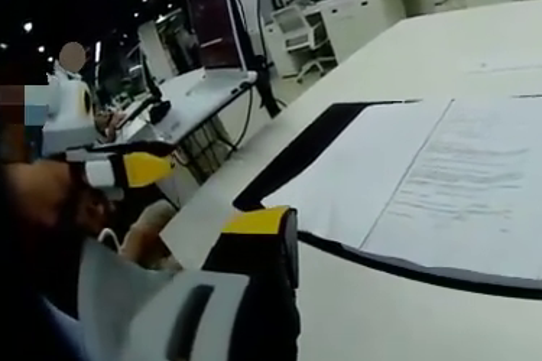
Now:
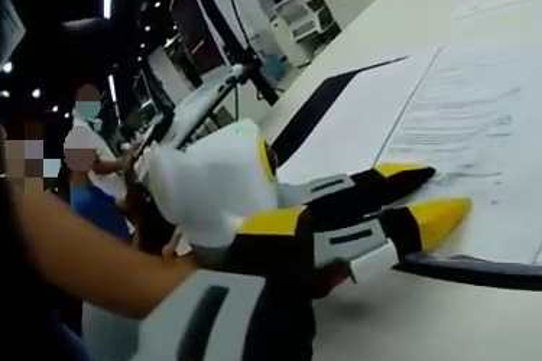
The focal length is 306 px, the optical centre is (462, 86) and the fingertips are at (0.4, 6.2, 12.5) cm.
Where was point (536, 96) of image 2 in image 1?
[540, 157]
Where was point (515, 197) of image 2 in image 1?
[520, 230]
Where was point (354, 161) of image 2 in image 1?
[373, 186]
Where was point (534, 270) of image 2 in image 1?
[531, 284]
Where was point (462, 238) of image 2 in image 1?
[473, 258]
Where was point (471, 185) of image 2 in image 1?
[483, 219]
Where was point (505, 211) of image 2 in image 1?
[510, 240]
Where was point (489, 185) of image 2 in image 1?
[499, 219]
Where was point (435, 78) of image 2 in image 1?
[449, 126]
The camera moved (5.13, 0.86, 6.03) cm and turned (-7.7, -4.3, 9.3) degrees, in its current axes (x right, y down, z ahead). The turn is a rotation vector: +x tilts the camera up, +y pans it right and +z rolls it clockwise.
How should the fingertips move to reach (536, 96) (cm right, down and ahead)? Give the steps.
In image 1: (540, 157)
Lens distortion: small
Corrected for the turn = (540, 157) rotated by (7.7, 4.3, -9.3) degrees = (570, 101)
Disparity in x = 570 − 536 = 34 px
Pixels from centre = 570 − 462 = 108 px
Depth = (focal length × move right − pixels from centre × move ahead) / disparity = (306 × 5.13 − 108 × 6.03) / 34 = (1569.78 − 651.24) / 34 = 918.54 / 34 = 27.0 cm
Right of the camera ≈ 6.7 cm
Down from the camera ≈ 0.9 cm
From the fingertips = (right, down, depth) − fingertips = (6.7, 0.9, 27.0) − (0.4, 6.2, 12.5) = (6.3, -5.3, 14.5) cm
If I closed now, would that point be between the fingertips? no
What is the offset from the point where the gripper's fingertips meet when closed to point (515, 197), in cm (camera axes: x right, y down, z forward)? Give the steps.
In image 1: (520, 230)
Lens distortion: too large to triangulate
Estimated depth ≈ 19.6 cm
Right of the camera ≈ 3.6 cm
Down from the camera ≈ 7.6 cm
From the fingertips = (right, down, depth) − fingertips = (3.6, 7.6, 19.6) − (0.4, 6.2, 12.5) = (3.2, 1.4, 7.1) cm
If I closed now, would that point be between the fingertips? no
